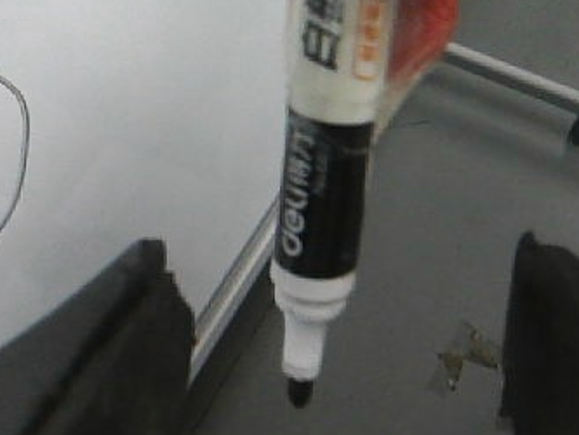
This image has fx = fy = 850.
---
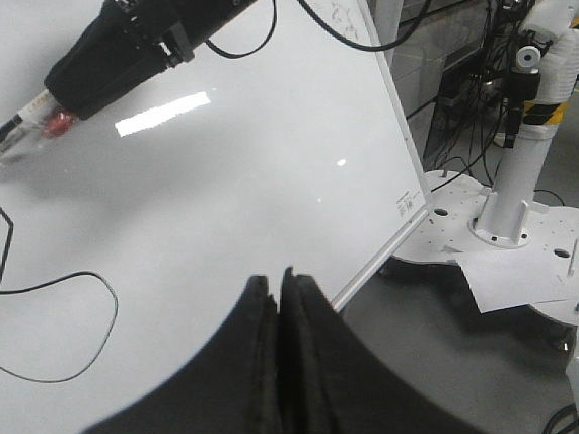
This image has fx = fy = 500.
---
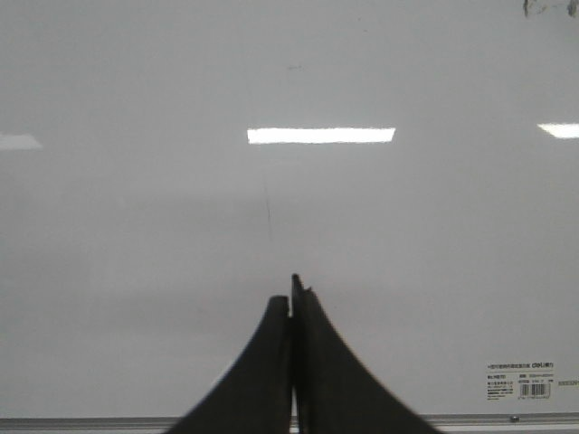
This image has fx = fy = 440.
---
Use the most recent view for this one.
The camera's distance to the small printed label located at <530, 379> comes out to 32.8 centimetres.
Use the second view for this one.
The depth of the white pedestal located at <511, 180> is 171.2 centimetres.
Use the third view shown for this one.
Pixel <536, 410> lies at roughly 33.3 centimetres from the camera.
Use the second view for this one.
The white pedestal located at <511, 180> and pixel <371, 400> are 180.8 centimetres apart.
